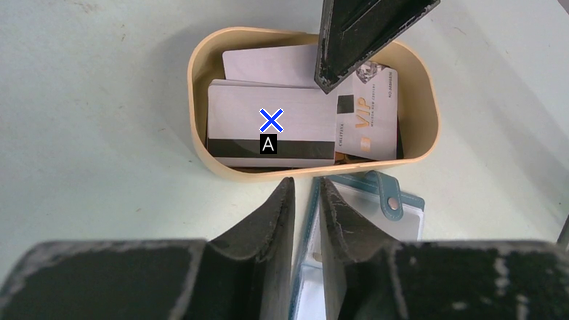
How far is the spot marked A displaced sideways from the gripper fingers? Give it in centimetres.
Best guess: 2.4 cm left.
